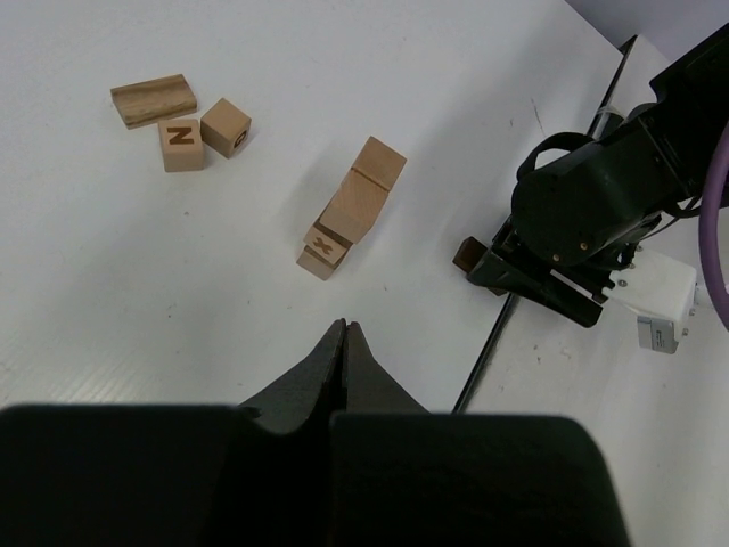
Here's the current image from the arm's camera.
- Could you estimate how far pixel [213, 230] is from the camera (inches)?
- It's about 14.3 inches away.
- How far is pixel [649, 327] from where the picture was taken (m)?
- Roughly 0.337 metres from the viewpoint.
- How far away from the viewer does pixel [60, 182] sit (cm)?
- That's 33.2 centimetres.
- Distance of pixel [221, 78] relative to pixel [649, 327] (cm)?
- Around 41.8 centimetres, point to point.
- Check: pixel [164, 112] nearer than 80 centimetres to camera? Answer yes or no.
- Yes.
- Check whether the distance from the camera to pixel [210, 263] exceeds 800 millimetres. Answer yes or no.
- No.
